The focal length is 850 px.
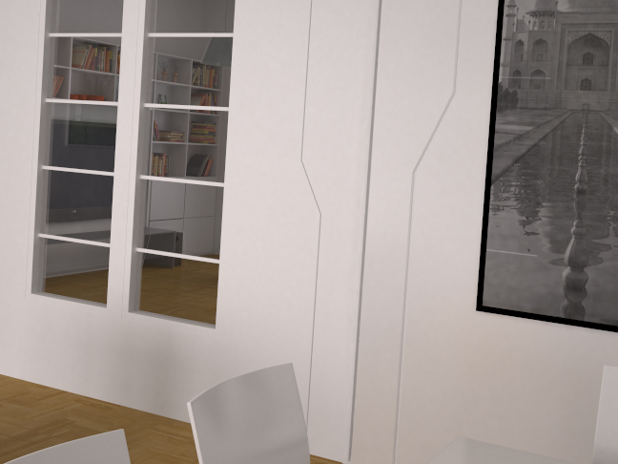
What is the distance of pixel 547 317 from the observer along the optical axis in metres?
3.51

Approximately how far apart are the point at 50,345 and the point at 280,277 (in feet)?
5.51

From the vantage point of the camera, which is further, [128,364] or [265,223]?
[128,364]

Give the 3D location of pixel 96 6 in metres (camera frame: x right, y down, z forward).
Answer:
(-1.23, -1.31, 4.90)

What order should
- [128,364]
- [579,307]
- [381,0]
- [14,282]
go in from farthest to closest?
[14,282] → [128,364] → [381,0] → [579,307]

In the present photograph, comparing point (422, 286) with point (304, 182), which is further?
point (304, 182)

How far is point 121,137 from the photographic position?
4801 mm

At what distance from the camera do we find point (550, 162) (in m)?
3.45

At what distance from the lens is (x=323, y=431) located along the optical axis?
427 cm

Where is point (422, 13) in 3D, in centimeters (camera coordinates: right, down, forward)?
(51, -97, 370)

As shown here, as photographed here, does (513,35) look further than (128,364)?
No

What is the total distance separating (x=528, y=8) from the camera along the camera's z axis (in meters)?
3.45

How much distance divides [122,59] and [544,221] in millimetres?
2577

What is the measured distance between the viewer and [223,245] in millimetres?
4500

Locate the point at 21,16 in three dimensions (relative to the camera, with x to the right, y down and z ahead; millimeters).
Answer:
(-1745, -1307, 5134)

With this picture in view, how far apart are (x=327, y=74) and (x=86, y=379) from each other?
2.31 metres

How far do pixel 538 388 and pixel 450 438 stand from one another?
47 cm

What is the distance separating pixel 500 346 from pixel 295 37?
5.94 ft

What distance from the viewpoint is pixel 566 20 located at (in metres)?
3.38

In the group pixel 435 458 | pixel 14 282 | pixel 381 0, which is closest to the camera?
pixel 435 458

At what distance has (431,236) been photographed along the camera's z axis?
12.3 feet

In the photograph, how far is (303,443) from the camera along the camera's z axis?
7.94 feet

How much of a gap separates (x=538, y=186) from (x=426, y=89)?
66cm
